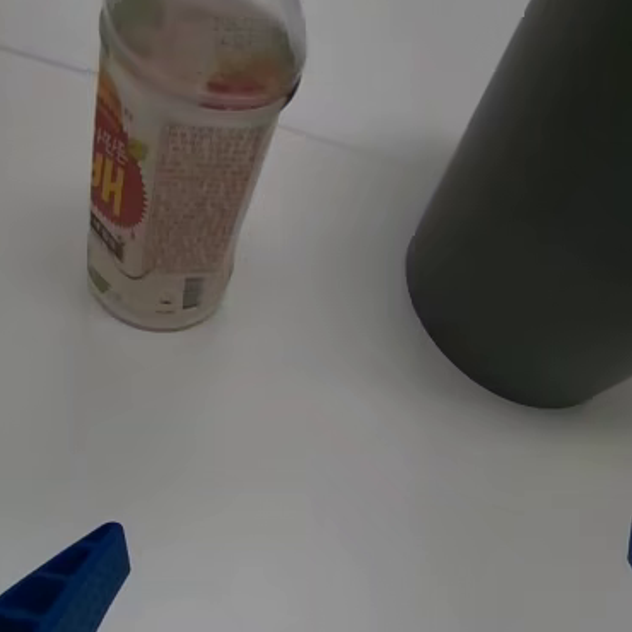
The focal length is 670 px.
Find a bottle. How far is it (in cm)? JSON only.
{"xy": [185, 82], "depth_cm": 21.0}
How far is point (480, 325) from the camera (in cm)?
35.8
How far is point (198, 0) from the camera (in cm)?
19.7
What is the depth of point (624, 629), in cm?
34.7
